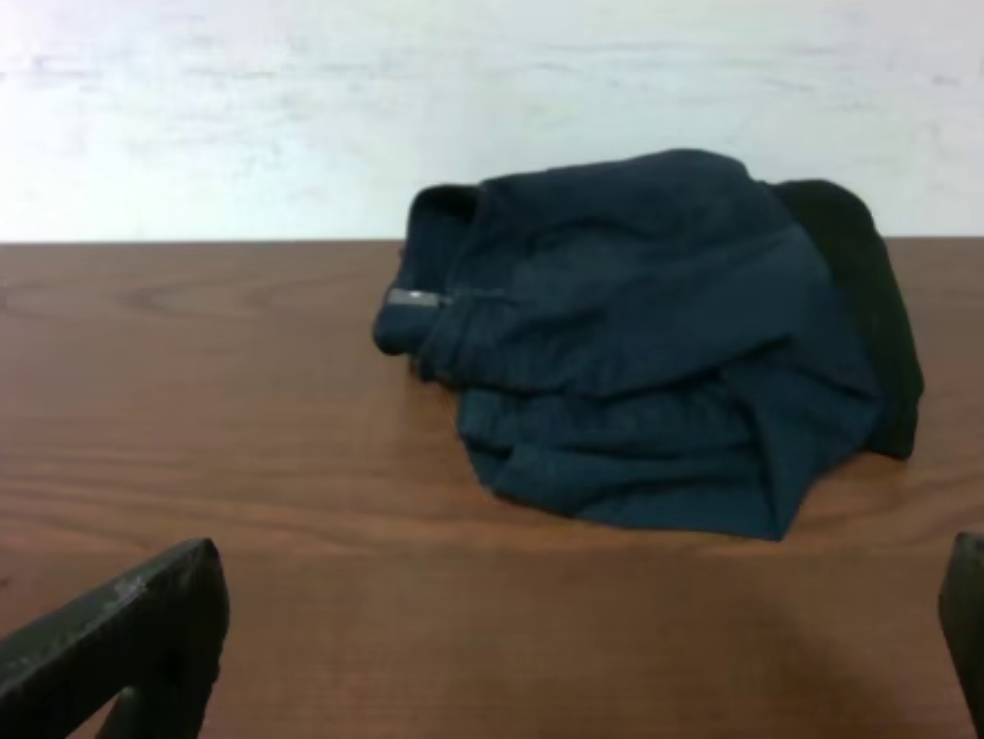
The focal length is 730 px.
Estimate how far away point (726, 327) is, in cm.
35.7
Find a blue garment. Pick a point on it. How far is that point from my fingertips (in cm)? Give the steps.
Where the fingertips would meet: at (575, 598), depth ≈ 9.5 cm
Blue garment: at (615, 300), depth ≈ 40.6 cm
Forward = object depth - fingertip depth = 40.6 - 9.5 = 31.1 cm
Right of the fingertips ≈ 2.2 cm
Down from the fingertips ≈ -5.1 cm
Straight-line distance = √(forward² + right² + down²) = √(31.1² + 2.2² + (-5.1)²) = 31.6 cm
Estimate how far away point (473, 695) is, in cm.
26.8
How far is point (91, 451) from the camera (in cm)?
39.4
